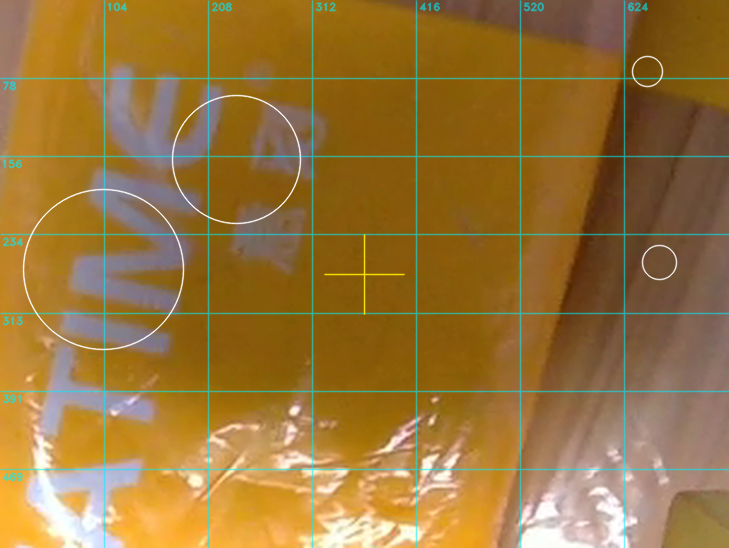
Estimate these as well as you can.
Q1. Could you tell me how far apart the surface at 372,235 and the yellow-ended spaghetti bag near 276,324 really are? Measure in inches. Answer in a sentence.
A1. Taking depth into account, the surface at 372,235 and the yellow-ended spaghetti bag near 276,324 are 0.7in apart.

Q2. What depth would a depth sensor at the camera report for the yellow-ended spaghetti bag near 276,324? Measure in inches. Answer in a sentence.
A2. The range from the camera to the yellow-ended spaghetti bag near 276,324 is 5.0in.

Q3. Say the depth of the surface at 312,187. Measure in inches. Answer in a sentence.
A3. The surface at 312,187 sits 4.9in from the camera.

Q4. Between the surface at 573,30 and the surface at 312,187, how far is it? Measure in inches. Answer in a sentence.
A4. The distance from the surface at 312,187 to the surface at 573,30 is 1.6in.

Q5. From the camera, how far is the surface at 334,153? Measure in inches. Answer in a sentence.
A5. The distance from the camera to the surface at 334,153 comes out to 4.9in.

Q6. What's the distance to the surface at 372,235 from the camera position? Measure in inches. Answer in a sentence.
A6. In this image, the depth of the surface at 372,235 is roughly 5.0in.

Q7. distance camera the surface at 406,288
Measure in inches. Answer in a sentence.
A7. The image puts the surface at 406,288 at a depth of 5.1in.

